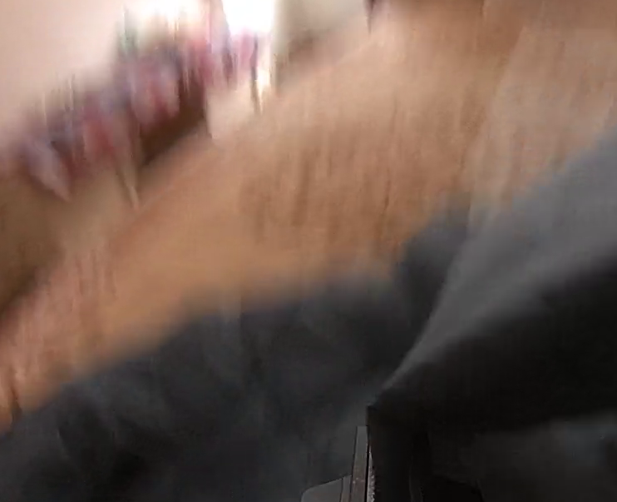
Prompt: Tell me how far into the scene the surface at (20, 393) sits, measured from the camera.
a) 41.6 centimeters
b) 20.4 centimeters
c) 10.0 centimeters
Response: a

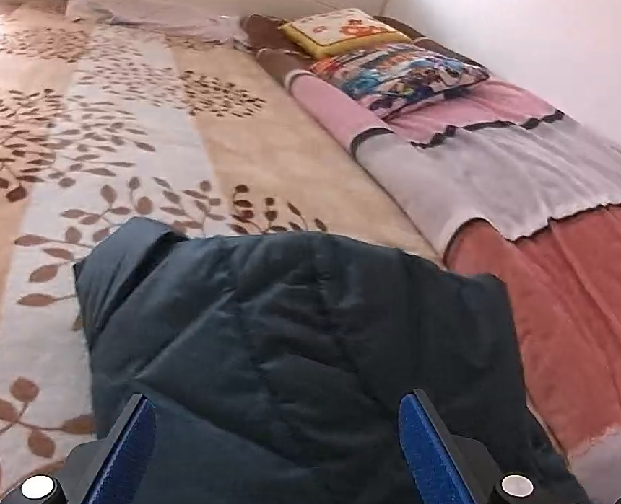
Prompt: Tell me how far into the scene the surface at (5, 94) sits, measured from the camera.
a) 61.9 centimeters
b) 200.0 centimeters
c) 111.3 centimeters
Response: a

